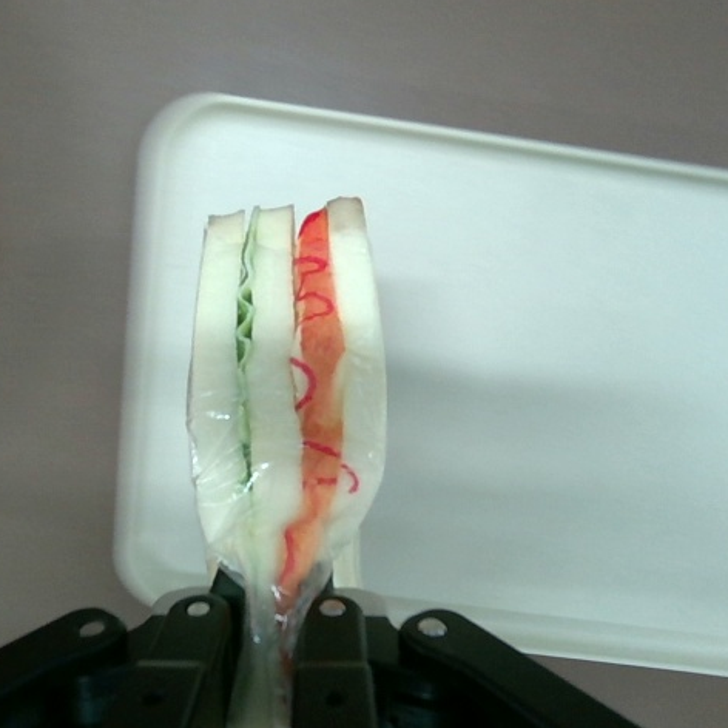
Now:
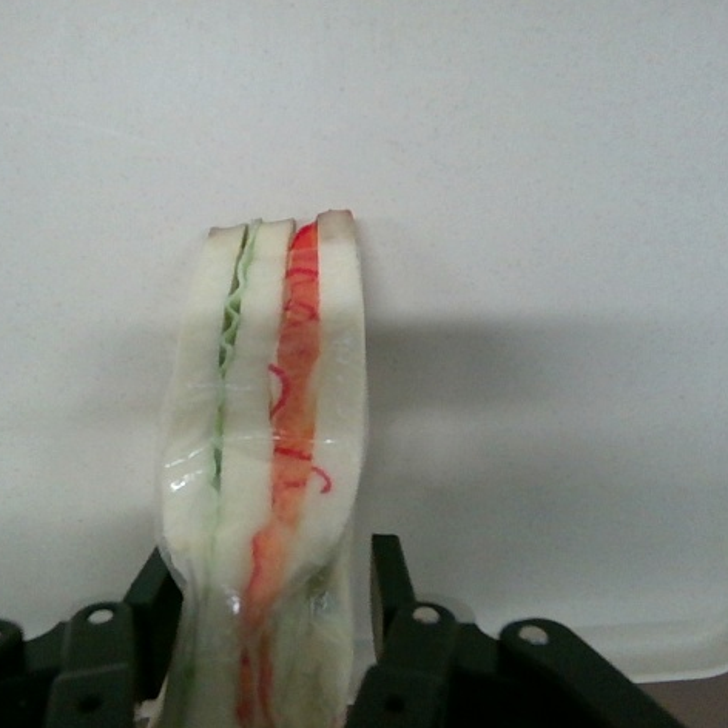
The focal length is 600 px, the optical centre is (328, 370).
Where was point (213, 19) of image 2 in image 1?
[508, 205]
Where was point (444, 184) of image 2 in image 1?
[624, 321]
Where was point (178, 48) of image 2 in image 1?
[483, 218]
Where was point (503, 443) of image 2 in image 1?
[626, 488]
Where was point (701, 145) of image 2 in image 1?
out of view
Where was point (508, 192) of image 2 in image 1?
[662, 332]
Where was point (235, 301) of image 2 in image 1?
moved
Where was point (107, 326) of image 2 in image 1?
[398, 373]
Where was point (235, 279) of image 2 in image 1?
moved
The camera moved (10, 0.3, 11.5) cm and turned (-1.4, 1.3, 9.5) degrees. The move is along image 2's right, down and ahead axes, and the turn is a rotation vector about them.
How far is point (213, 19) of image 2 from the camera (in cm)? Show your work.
Match in image 1: (508, 205)
Lens distortion: small
Corrected for the turn = (508, 205) rotated by (1.4, -1.3, -9.5) degrees = (464, 164)
Shift in x = 464 − 213 = 251 px
Pixels from centre = 464 − 328 = 136 px
Depth = (focal length × move right − pixels from centre × move ahead) / shift = (600 × 10 − 136 × 11.5) / 251 = (6000 − 1564) / 251 = 4436 / 251 = 17.7 cm
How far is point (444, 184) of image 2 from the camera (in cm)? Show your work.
Match in image 1: (624, 321)
Lens distortion: small
Corrected for the turn = (624, 321) rotated by (1.4, -1.3, -9.5) degrees = (595, 260)
Shift in x = 595 − 444 = 151 px
Pixels from centre = 595 − 328 = 267 px
Depth = (focal length × move right − pixels from centre × move ahead) / shift = (600 × 10 − 267 × 11.5) / 151 = (6000 − 3070.5) / 151 = 2929.5 / 151 = 19.4 cm
